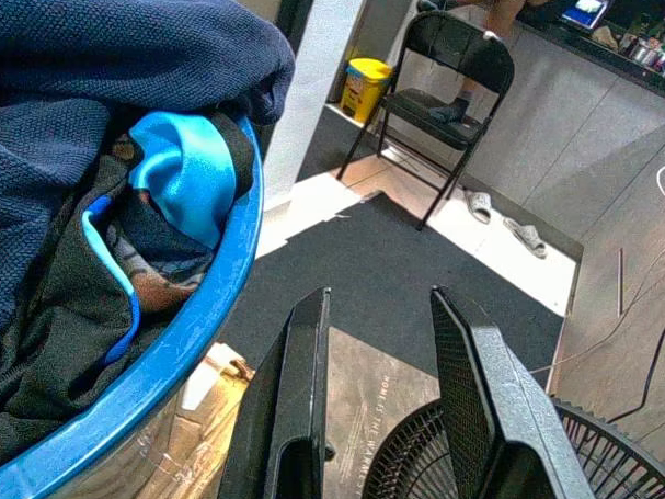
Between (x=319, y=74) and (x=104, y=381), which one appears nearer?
(x=104, y=381)

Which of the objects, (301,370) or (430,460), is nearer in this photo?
(301,370)

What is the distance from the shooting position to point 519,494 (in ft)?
0.229

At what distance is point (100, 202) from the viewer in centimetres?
14.3

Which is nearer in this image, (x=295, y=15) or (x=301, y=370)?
(x=301, y=370)

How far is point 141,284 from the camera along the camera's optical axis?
15.1 cm

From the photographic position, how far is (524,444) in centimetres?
6.7

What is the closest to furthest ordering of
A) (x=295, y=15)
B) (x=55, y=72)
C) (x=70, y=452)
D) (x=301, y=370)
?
(x=301, y=370)
(x=70, y=452)
(x=55, y=72)
(x=295, y=15)

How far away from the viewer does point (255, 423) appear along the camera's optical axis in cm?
7.4

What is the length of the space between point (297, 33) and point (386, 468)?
0.853 meters

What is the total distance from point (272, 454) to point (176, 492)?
1.185 feet

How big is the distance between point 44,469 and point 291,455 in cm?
8.1

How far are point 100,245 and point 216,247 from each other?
50 mm

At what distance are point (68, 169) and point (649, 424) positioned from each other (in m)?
0.933

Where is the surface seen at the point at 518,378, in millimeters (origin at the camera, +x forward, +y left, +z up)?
(77, -32, -22)

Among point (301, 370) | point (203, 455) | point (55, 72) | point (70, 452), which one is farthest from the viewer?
point (203, 455)

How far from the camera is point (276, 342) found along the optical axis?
89 mm

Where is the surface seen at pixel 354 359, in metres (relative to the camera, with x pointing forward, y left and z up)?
(1.067, -0.052, -0.262)

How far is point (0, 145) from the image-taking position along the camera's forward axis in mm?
119

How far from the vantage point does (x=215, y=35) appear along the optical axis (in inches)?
6.93

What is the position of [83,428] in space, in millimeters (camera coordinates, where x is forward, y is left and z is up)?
(117, 66, -47)

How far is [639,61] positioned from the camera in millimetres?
1516

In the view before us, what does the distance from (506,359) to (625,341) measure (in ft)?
3.708
